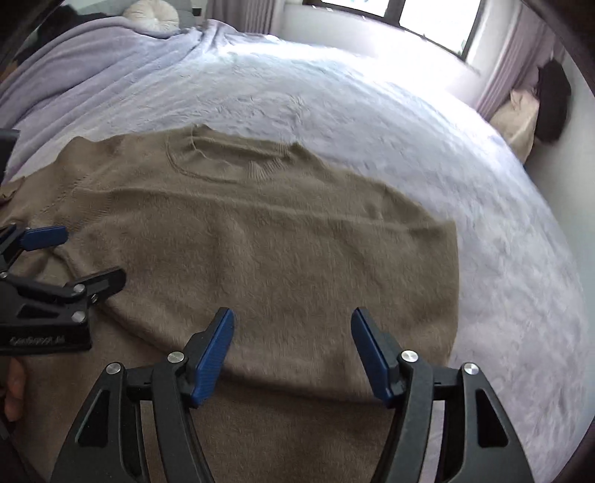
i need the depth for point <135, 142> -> 8.5 inches
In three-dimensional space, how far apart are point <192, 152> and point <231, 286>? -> 6.6 inches
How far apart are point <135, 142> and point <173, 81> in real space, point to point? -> 13.5 inches
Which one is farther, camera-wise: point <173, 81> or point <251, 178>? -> Point <173, 81>
